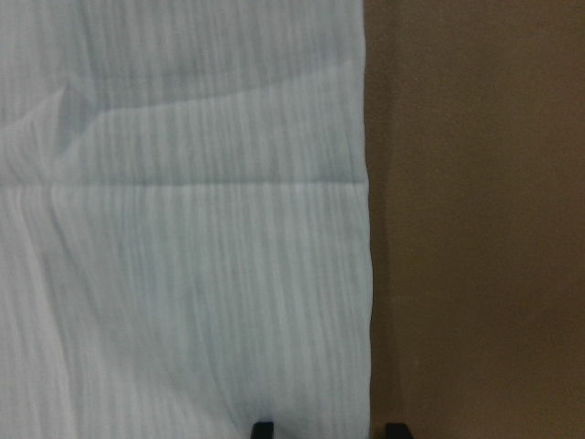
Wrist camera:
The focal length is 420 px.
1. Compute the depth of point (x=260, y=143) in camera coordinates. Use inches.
5.9
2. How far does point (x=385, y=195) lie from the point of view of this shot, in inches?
5.9
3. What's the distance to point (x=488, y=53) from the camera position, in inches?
5.8
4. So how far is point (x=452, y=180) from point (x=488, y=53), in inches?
1.8
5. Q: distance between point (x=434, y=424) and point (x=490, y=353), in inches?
1.3
